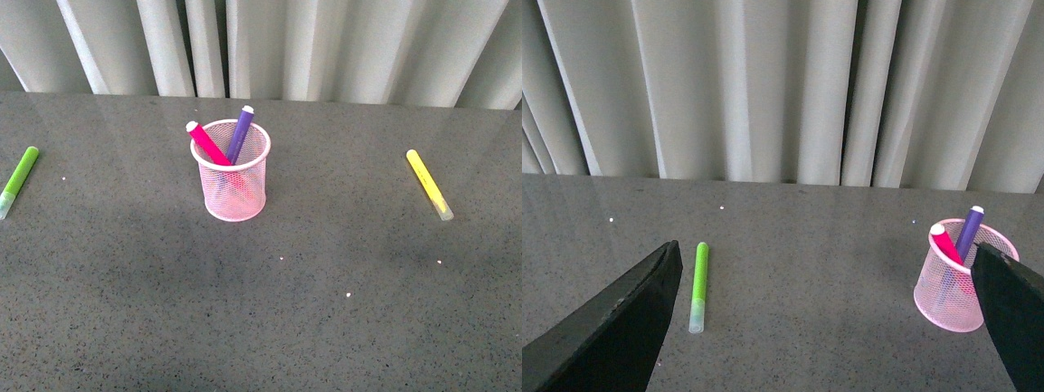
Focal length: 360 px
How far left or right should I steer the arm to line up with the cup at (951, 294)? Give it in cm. My estimate is 16.3 centimetres right.
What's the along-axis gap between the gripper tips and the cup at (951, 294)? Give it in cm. 19.3 centimetres ahead.
